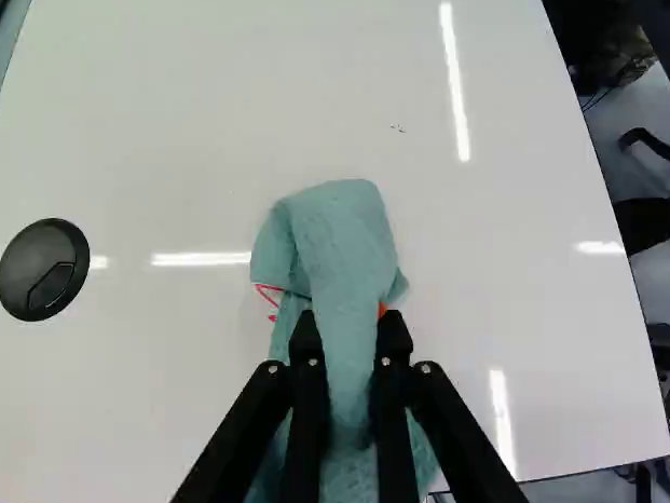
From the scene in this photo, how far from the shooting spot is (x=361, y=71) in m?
0.250

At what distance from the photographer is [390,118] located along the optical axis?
23.9 centimetres

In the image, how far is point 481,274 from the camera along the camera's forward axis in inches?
7.94

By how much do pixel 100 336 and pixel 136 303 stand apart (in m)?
0.032

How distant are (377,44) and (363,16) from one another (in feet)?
0.124

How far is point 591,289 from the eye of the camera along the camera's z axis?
0.198 meters

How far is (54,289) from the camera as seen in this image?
0.653ft

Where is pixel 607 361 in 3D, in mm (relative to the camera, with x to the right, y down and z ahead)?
(214, 86, 184)

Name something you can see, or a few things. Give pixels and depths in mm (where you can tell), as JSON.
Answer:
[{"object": "black cable cover", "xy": [43, 269]}, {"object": "towel", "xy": [336, 233], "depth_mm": 171}, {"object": "tabletop", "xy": [187, 131], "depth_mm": 234}]

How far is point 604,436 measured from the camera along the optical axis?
170 millimetres

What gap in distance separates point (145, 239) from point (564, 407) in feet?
1.130

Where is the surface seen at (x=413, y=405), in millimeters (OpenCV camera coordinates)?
(38, 74, 119)

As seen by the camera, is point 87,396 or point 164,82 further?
point 164,82

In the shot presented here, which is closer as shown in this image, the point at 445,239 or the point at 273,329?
the point at 273,329

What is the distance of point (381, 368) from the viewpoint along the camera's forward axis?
0.400ft

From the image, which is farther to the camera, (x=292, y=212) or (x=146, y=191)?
(x=146, y=191)

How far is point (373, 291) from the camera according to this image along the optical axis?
161 mm

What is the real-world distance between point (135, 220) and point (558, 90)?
410 mm
